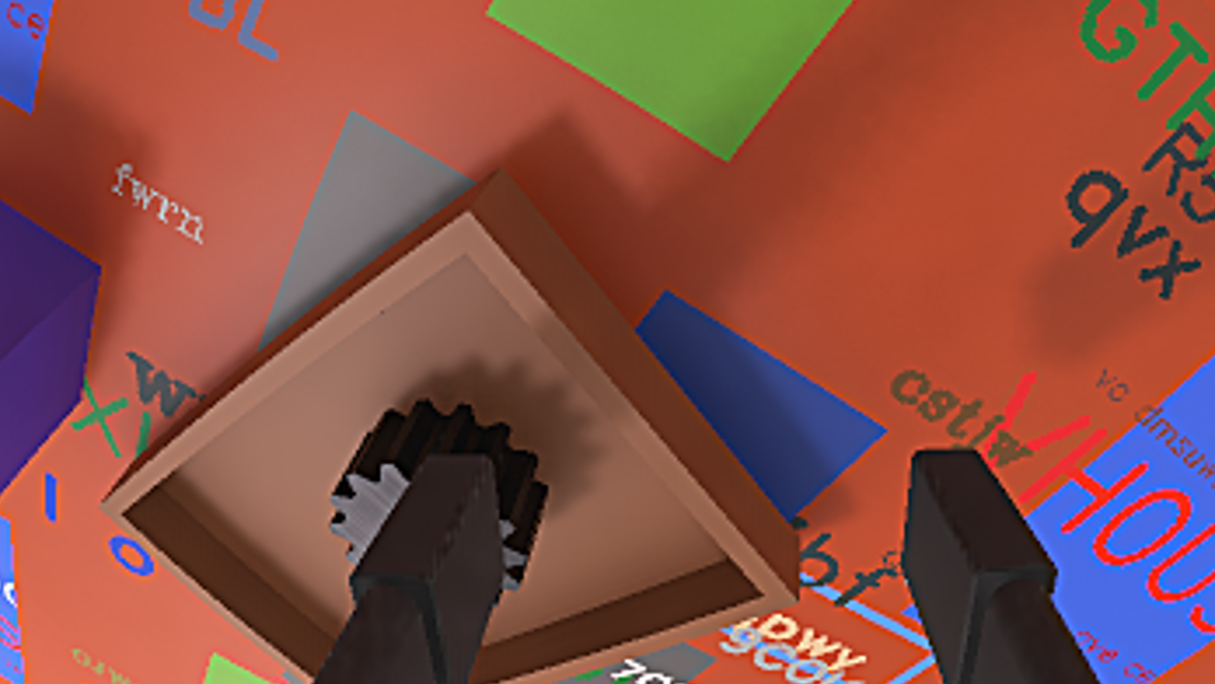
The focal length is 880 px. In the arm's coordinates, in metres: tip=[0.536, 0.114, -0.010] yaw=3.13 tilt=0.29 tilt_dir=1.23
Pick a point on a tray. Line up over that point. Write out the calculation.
Tray: at (480, 357)
Going straight down, the gripper lands at: (719, 384)
Offset right in the image ~ -0.043 m
Offset up in the image ~ 0.006 m
Image right, in the arm's axes = (cos(yaw), sin(yaw)) = (cos(3.13), sin(3.13)) = (-1.000, 0.012)
Image up, in the arm's axes = (-sin(yaw), cos(yaw)) = (-0.012, -1.000)
Move = offset right * image right + offset up * image up = -0.043 * (-1.000, 0.012) + 0.006 * (-0.012, -1.000) = (0.043, -0.007) m
Goal = tip + move = (0.536, 0.114) + (0.043, -0.007) = (0.579, 0.107) m
Length of the move = sqrt(0.043**2 + (-0.007)**2) = 0.044 m
Lined up to begin with (within 0.02 m)? 0.044 >= 0.02, so no
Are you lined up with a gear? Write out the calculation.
Gear: at (424, 437)
Going straight down, the gripper lands at: (719, 384)
Offset right in the image ~ -0.054 m
Offset up in the image ~ -0.008 m
Image right, in the arm's axes = (cos(yaw), sin(yaw)) = (cos(3.13), sin(3.13)) = (-1.000, 0.012)
Image up, in the arm's axes = (-sin(yaw), cos(yaw)) = (-0.012, -1.000)
Move = offset right * image right + offset up * image up = -0.054 * (-1.000, 0.012) + (-0.008) * (-0.012, -1.000) = (0.054, 0.007) m
Goal = tip + move = (0.536, 0.114) + (0.054, 0.007) = (0.590, 0.121) m
Length of the move = sqrt(0.054**2 + 0.007**2) = 0.054 m
Lined up (within 0.02 m)? 0.054 >= 0.02, so no
